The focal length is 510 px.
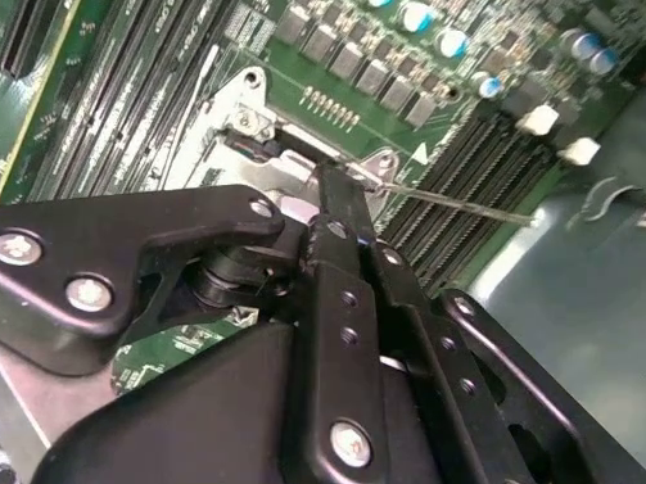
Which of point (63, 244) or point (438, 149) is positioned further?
point (438, 149)

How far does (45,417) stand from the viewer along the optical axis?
0.060m

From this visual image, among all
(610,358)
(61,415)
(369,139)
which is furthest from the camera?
(369,139)

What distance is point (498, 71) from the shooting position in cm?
17.6

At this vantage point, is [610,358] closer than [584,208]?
Yes

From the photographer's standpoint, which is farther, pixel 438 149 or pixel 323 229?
pixel 438 149

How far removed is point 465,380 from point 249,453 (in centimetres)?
4.2

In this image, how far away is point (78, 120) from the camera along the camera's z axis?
0.169m

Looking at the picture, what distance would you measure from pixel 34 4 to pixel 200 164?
71 mm

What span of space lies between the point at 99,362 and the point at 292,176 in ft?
0.404

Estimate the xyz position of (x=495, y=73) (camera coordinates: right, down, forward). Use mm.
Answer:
(60, -59, 177)

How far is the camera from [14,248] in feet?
0.214

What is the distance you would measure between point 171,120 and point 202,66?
0.071 ft

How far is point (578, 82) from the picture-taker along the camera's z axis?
0.184 meters

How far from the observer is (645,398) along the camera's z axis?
0.142 meters

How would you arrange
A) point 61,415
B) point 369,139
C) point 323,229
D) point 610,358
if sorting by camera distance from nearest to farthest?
point 61,415 < point 323,229 < point 610,358 < point 369,139

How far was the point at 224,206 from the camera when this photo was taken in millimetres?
106

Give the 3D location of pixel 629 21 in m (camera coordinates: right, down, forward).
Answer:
(0.105, -0.076, 0.175)

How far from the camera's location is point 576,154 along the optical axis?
17.6cm

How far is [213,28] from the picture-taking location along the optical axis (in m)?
0.162

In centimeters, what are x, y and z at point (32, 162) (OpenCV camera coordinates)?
(-9.6, -2.6, 16.2)

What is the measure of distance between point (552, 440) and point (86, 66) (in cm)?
16.5

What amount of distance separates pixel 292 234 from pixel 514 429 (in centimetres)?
6.3
